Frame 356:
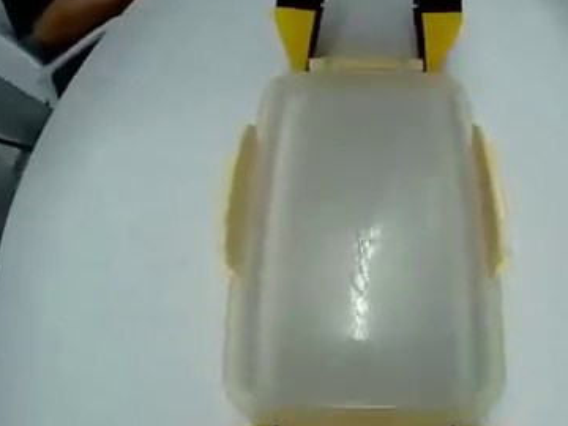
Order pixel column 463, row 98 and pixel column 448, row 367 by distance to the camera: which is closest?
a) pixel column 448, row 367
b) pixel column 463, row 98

a

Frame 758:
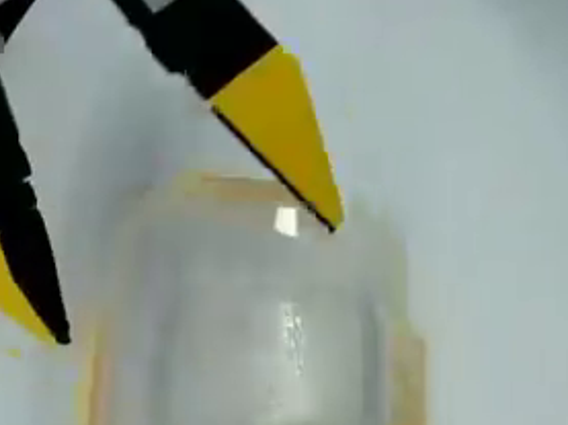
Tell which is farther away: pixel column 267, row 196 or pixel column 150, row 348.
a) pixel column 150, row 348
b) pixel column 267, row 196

b

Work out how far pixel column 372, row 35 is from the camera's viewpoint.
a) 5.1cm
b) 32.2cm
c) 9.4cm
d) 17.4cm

b

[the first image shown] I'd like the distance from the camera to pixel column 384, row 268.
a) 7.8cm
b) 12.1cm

b

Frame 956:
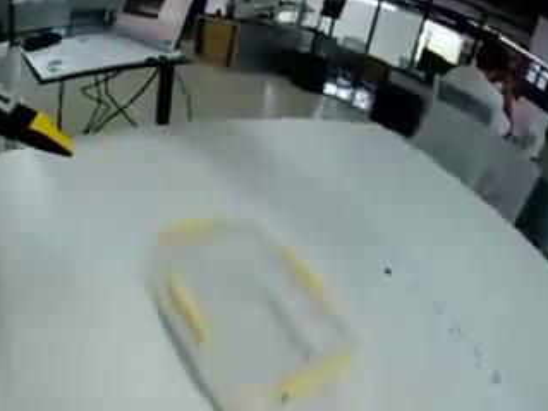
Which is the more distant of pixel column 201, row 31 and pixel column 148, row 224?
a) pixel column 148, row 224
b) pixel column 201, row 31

b

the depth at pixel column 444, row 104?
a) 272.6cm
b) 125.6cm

b

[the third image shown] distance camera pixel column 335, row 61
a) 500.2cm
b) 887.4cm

a

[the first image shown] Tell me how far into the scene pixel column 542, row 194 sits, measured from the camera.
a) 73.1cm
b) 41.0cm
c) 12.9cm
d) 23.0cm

c

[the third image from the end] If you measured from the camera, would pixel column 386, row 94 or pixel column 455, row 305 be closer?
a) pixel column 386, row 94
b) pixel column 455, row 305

b

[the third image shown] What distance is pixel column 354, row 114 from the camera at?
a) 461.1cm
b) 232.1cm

a

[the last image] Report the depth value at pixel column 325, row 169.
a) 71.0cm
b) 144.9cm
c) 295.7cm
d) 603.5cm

a

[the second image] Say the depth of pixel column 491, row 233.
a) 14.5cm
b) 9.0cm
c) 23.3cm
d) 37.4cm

c

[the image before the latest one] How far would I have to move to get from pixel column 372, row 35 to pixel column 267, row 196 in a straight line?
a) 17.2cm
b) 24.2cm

a

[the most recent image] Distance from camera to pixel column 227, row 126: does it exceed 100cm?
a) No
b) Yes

a

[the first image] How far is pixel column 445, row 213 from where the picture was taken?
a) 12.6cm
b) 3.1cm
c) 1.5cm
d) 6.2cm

a

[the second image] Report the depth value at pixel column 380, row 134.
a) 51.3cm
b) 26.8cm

b

